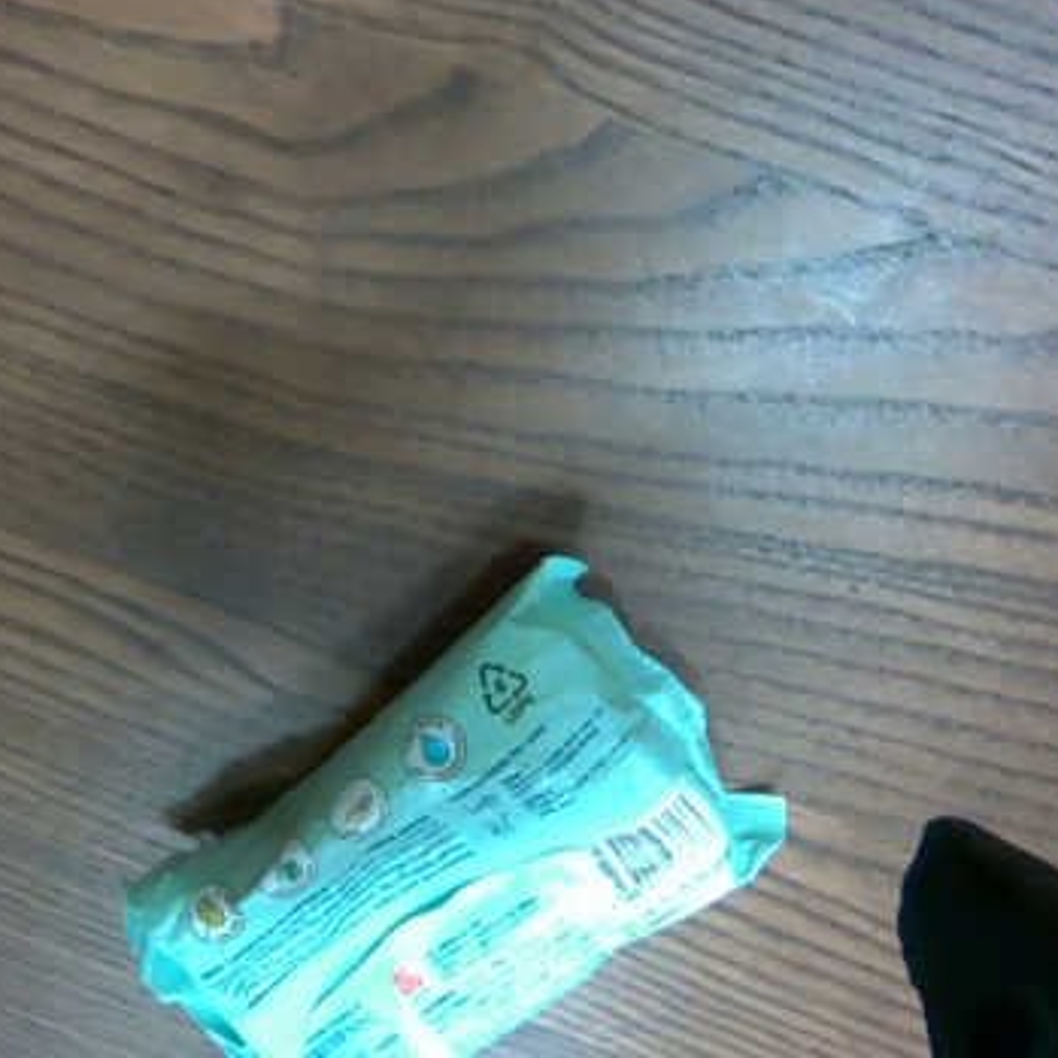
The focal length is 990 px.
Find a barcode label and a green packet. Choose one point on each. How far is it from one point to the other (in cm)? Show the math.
Barcode label: pixel (671, 847), depth: about 19.7 cm
Green packet: pixel (516, 829), depth: about 19.3 cm
Offset in the image plane: about 3.2 cm
Depth offset = 19.7 - 19.3 = 0.4 cm
Straight-line distance = sqrt(offset in the image plane^2 + depth offset^2) = sqrt(3.2^2 + 0.4^2) = 3.2 cm
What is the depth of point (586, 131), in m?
0.190
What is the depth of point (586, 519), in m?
0.205
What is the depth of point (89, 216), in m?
0.203
